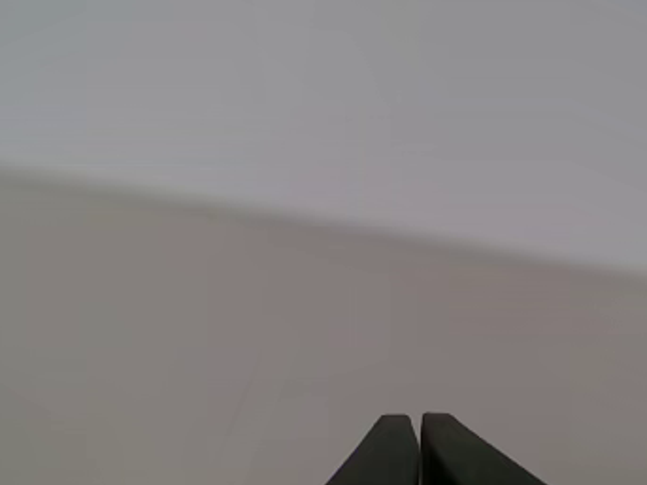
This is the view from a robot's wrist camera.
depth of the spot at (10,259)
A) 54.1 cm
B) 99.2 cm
A)
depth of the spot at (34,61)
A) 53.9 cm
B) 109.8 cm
A)
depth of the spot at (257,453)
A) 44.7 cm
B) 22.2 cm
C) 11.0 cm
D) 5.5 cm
A)
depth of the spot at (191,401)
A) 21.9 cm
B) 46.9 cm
B)
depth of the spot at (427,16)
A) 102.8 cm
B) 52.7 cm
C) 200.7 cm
B)
